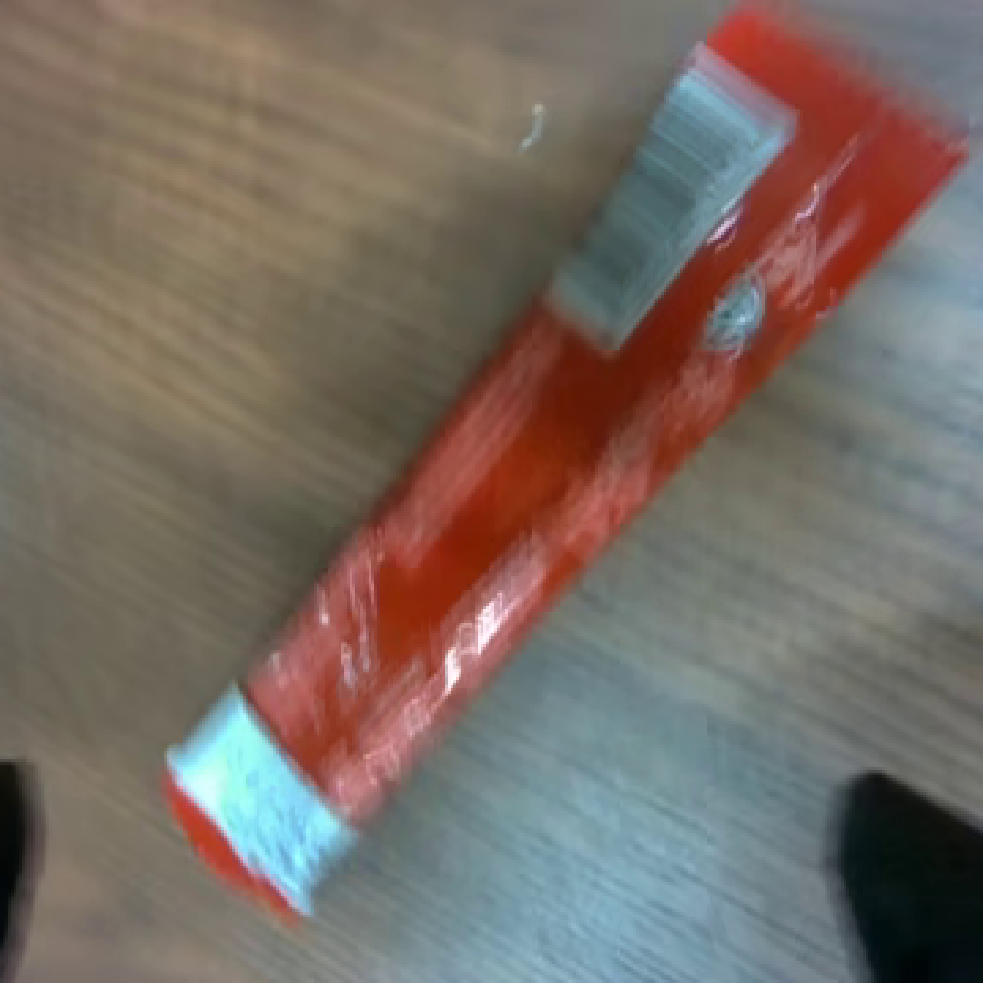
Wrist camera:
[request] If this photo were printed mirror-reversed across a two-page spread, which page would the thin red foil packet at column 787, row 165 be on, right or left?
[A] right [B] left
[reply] [B]
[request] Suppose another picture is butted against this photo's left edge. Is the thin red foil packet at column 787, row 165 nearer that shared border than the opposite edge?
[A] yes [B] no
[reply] [B]
